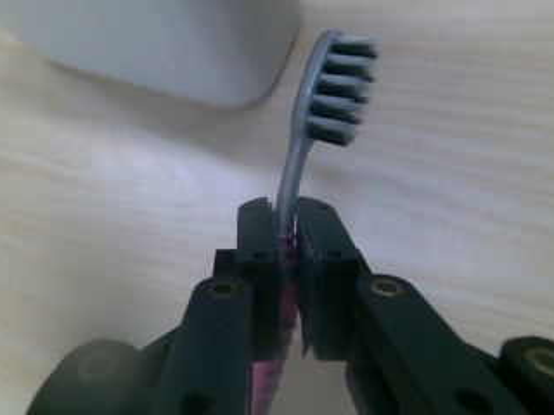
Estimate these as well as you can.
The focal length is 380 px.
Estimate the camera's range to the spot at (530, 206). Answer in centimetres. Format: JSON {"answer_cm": 15.3}
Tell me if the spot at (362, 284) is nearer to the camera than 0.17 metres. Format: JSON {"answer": true}
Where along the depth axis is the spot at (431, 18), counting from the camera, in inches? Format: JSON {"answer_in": 6.9}
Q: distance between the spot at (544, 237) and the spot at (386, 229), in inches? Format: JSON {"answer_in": 2.3}
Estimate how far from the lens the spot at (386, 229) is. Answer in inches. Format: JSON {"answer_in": 6.2}
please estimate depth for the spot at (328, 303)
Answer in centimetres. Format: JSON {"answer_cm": 8.0}
